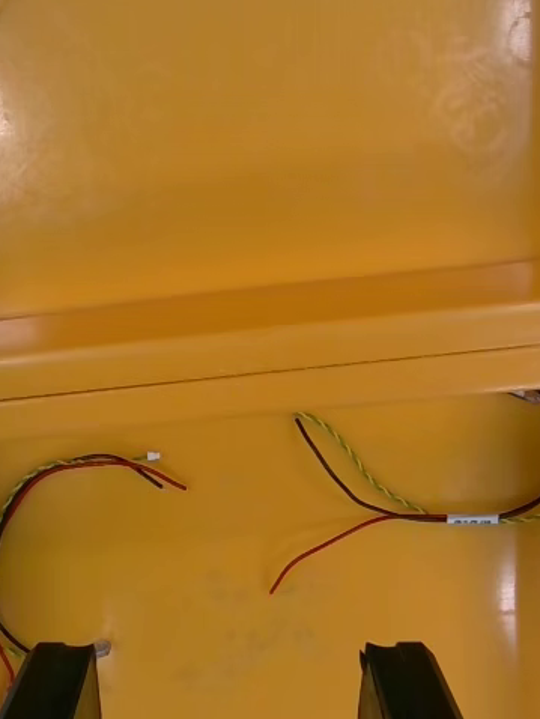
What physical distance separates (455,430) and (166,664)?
19.0 centimetres

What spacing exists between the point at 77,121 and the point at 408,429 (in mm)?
195

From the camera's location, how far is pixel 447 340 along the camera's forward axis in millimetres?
201

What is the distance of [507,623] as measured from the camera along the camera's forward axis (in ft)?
0.994

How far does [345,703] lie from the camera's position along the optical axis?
313 millimetres

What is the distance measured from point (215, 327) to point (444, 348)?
3.04 inches

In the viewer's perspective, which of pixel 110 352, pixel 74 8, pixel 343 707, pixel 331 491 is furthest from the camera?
pixel 343 707

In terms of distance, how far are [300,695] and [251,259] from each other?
0.229 m

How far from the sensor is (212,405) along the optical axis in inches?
7.99

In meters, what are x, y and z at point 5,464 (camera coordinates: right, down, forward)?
(-0.126, 0.050, 0.273)

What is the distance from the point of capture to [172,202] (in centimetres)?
24.6

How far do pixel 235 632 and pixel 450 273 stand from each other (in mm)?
204

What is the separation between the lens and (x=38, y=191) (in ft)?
0.798

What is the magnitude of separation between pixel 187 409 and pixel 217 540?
109 mm

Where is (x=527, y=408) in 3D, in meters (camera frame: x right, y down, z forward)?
(0.115, 0.022, 0.274)

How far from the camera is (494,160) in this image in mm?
248

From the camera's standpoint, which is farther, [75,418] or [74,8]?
[74,8]

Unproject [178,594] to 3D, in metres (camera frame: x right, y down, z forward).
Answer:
(-0.046, 0.118, 0.293)

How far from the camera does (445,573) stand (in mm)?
294

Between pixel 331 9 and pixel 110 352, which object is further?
pixel 331 9

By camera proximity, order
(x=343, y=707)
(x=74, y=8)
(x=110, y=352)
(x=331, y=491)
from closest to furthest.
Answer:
(x=110, y=352) < (x=74, y=8) < (x=331, y=491) < (x=343, y=707)

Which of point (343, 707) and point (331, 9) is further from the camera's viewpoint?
point (343, 707)

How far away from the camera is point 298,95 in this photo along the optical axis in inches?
9.37
